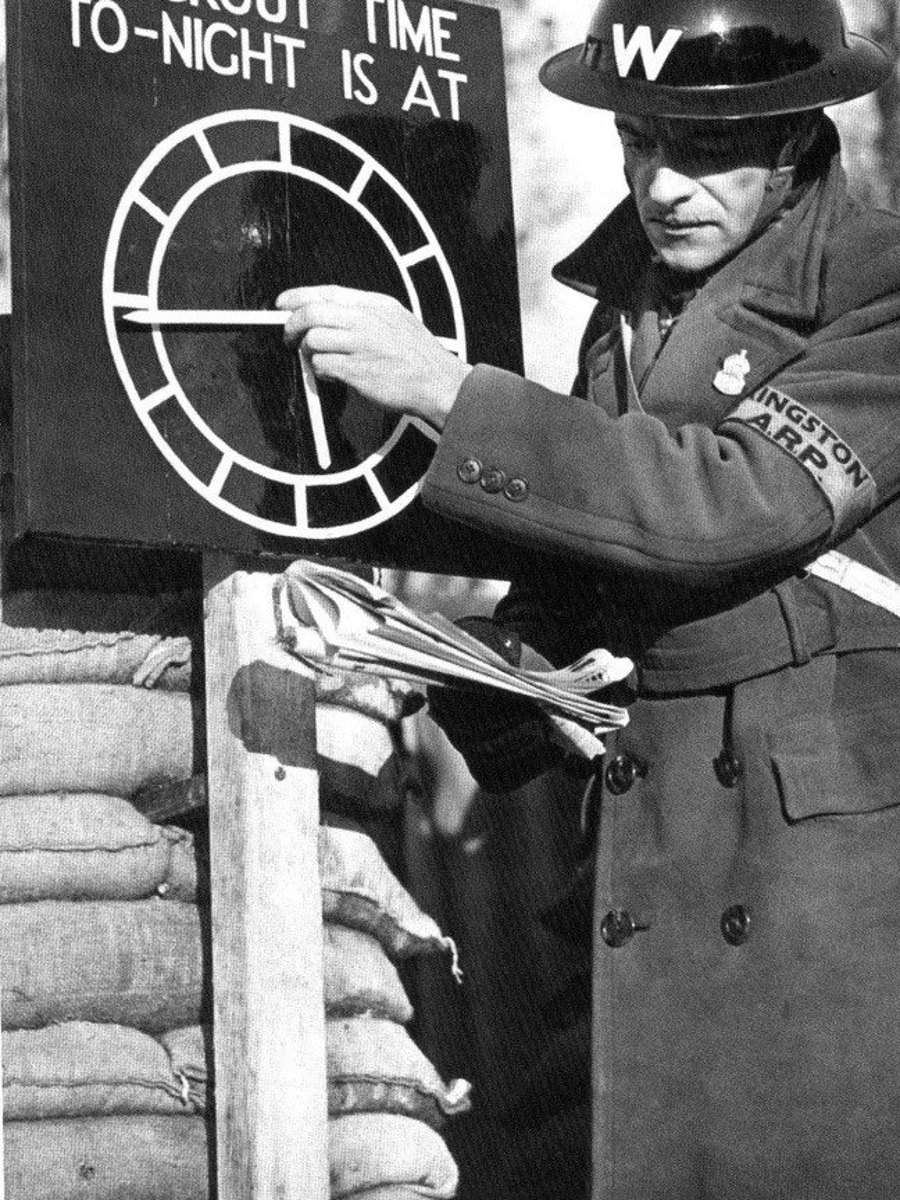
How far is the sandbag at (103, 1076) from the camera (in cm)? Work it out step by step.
Opposite edges: (3, 1092), (203, 1083)
Physical span ≈ 29.1 cm
Span in pixels = √((203 − 3)² + (1092 − 1083)²) = 200 px
Focal length ≈ 2460 px
Depth = focal length × physical span ÷ span in pixels = 2460 × 29.1 ÷ 200 = 357.9 cm
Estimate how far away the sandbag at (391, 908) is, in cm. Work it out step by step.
Opposite edges: (334, 826), (459, 982)
Physical span ≈ 31.4 cm
Span in pixels = √((459 − 334)² + (982 − 826)²) = 200 px
Depth = focal length × physical span ÷ span in pixels = 2460 × 31.4 ÷ 200 = 386.2 cm
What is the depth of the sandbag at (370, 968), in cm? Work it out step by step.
Opposite edges: (344, 927), (344, 1016)
Physical span ≈ 13.8 cm
Span in pixels = 1016 − 927 = 89 px
Depth = focal length × physical span ÷ span in pixels = 2460 × 13.8 ÷ 89 = 381.4 cm
